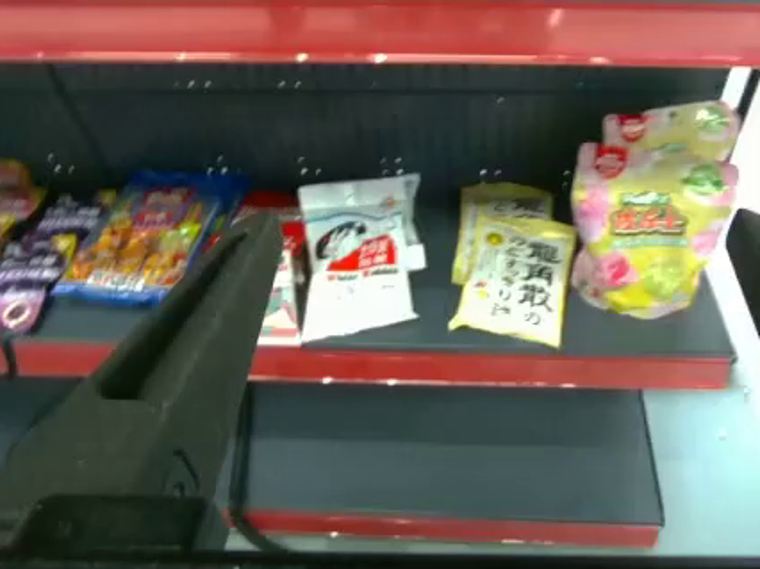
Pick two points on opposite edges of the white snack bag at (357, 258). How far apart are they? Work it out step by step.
Real size ≈ 12.9 cm
Edge pixels: (311, 260), (412, 257)
Size in pixels = √((412 - 311)² + (260 - 257)²) = 101 px
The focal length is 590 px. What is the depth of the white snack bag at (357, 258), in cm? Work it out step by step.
Depth = focal length · real size / size in pixels = 590 · 12.9 / 101 = 75.4 cm
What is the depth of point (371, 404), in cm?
110.5
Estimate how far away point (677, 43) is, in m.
0.403
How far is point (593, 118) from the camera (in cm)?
81.6
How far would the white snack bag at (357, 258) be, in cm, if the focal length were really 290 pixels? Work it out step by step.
Depth = focal length · real size / size in pixels = 290 · 12.9 / 101 = 37.0 cm
